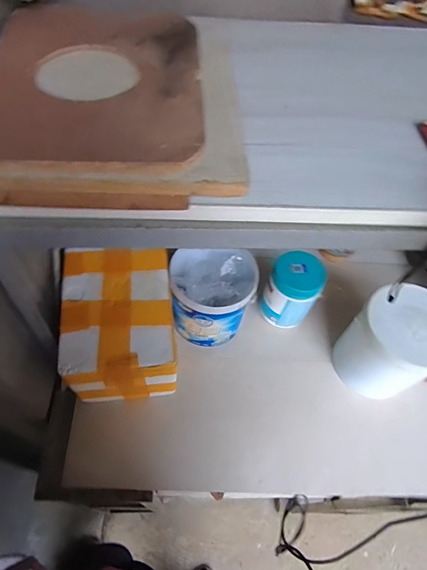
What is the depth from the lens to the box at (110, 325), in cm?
63.2
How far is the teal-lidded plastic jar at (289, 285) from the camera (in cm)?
69.3
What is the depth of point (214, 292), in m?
0.617
